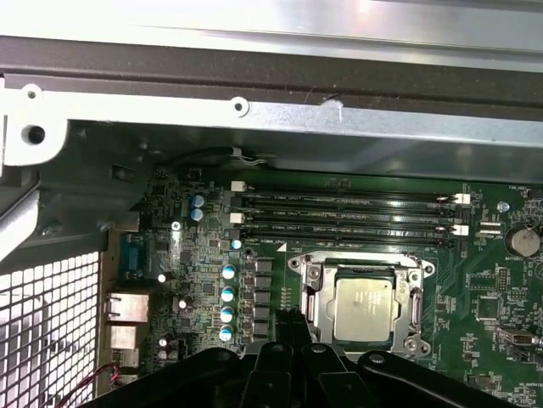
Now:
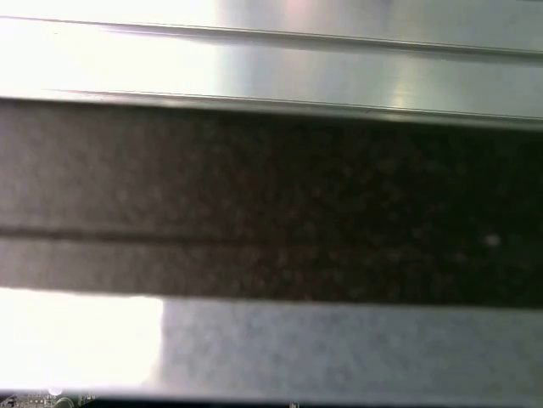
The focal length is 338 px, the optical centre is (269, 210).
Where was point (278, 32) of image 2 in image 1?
[373, 39]
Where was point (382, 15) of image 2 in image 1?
[450, 27]
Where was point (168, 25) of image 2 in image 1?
[291, 34]
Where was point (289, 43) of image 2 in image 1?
[381, 48]
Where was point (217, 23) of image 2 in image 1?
[327, 32]
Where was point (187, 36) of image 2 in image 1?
[305, 42]
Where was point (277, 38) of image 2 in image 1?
[371, 44]
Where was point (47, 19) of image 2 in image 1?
[200, 29]
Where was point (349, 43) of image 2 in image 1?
[425, 48]
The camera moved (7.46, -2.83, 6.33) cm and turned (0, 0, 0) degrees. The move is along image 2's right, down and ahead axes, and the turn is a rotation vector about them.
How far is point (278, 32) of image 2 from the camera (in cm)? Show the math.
In image 1: (373, 39)
Lens distortion: small
Without the rotation = (373, 39) rotated by (0, 0, 0) degrees = (373, 39)
Disparity in x = 373 - 278 = 95 px
Pixels from centre = 373 - 269 = 104 px
Depth = (focal length * move right - pixels from centre * move ahead) / disparity = (338 * 7.46 - 104 * 6.33) / 95 = (2521.48 - 658.32) / 95 = 1863.16 / 95 = 19.6 cm
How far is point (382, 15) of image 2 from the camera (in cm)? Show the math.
In image 1: (450, 27)
Lens distortion: small
Without the rotation = (450, 27) rotated by (0, 0, 0) degrees = (450, 27)
Disparity in x = 450 - 382 = 68 px
Pixels from centre = 450 - 269 = 181 px
Depth = (focal length * move right - pixels from centre * move ahead) / disparity = (338 * 7.46 - 181 * 6.33) / 68 = (2521.48 - 1145.73) / 68 = 1375.75 / 68 = 20.2 cm
